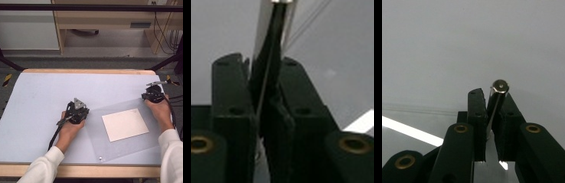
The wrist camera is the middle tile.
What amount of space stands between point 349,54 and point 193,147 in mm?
89

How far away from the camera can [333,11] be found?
0.518 feet

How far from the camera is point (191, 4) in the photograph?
0.490 ft

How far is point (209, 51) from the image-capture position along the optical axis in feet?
0.45

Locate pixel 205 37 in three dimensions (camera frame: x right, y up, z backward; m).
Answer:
(-0.030, 0.021, -0.141)

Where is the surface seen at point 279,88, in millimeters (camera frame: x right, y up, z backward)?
(-1, 1, -93)

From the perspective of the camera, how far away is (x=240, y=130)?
8.0 cm

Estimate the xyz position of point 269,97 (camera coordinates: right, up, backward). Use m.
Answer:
(-0.003, -0.001, -0.092)

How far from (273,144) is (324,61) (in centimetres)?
6.0

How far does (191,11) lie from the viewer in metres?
0.15

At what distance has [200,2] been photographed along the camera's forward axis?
150mm

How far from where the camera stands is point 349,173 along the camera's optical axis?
69 millimetres

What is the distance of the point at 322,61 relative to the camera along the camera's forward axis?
0.14 meters

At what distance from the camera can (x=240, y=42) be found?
142mm
